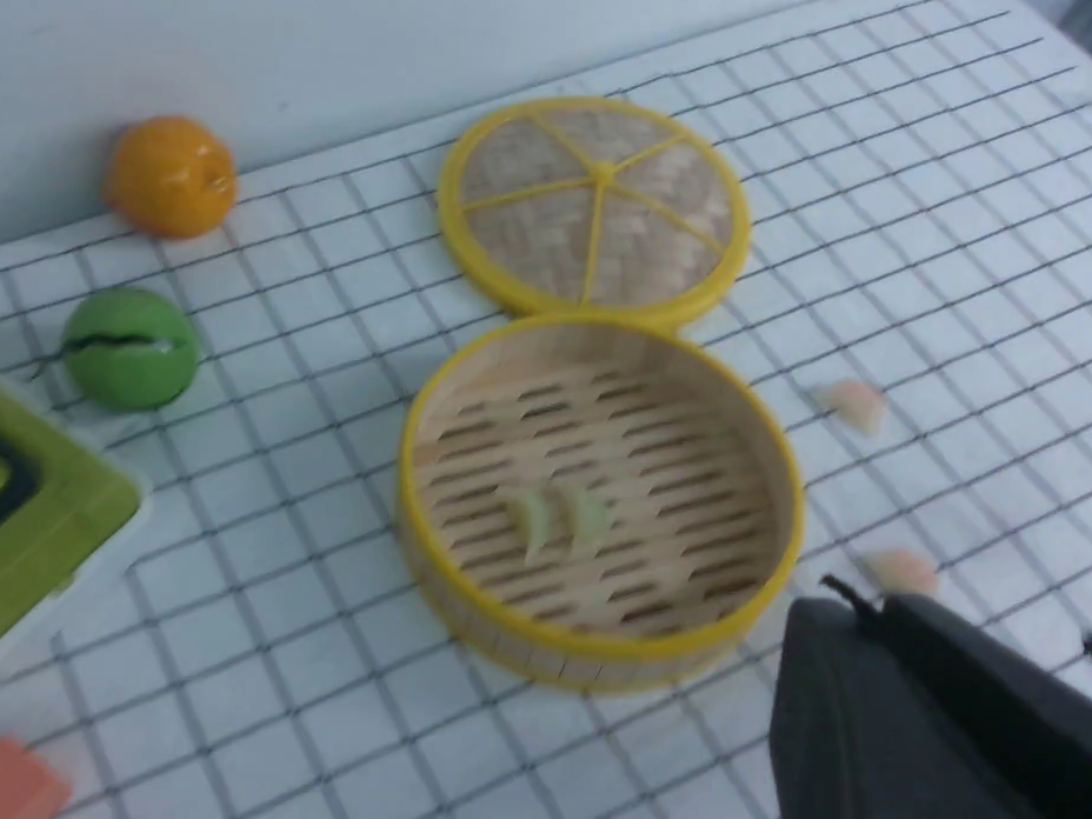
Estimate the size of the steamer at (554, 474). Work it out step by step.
Real size ≈ 21.6 cm
Endpoints: (431, 377), (751, 628)
Size in the image = √((751 - 431)² + (628 - 377)²) = 407 px
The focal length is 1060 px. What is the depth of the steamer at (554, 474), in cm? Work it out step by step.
Distance from the camera = focal length · real size / size in the image = 1060 · 21.6 / 407 = 56.3 cm
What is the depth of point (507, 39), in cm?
77.5
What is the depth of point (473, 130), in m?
0.78
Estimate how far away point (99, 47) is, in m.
0.62
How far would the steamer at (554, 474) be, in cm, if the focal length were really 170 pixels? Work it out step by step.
Distance from the camera = focal length · real size / size in the image = 170 · 21.6 / 407 = 9.0 cm
